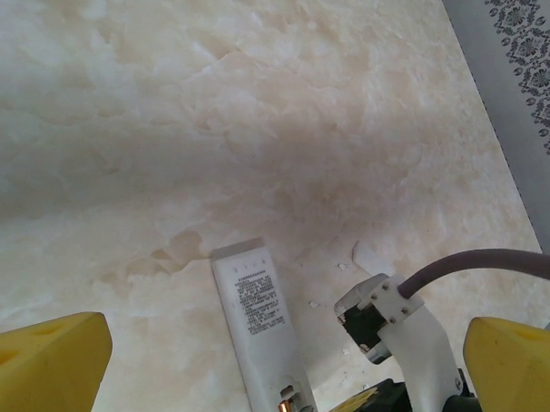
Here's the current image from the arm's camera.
Measured against the claw, the remote control near (259, 322) lies left.
The remaining forward travel before the fingers are even with the remote control near (259, 322) is 13 cm.
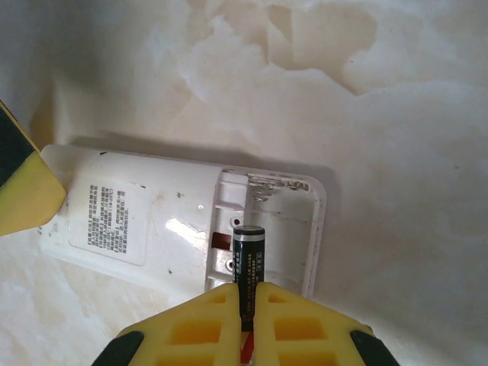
Measured against the claw, the remote control near (144, 220) lies left.
The remaining forward travel before the fingers are even with the spring contacts near (271, 183) is 3 cm.
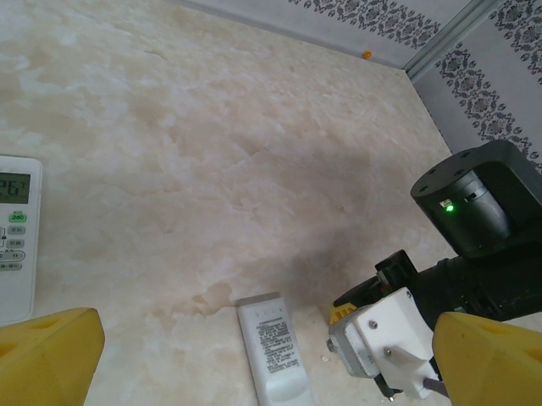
Measured against the claw, the display remote near (16, 238) lies left.
The remaining forward travel before the fingers are even with the display remote near (16, 238) is 14 cm.
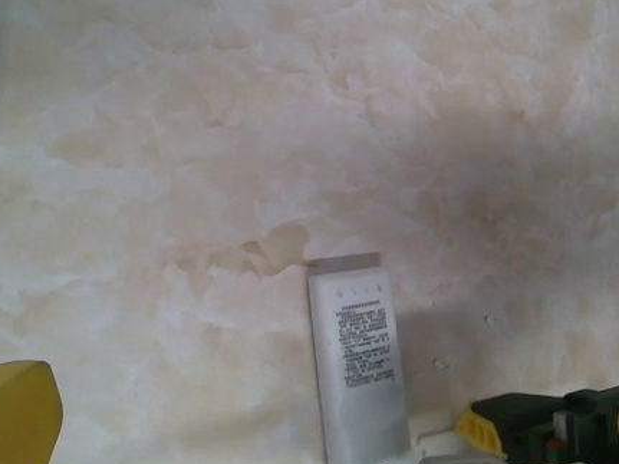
The remaining forward travel before the fingers are even with the remote control near (356, 369) is 16 cm.
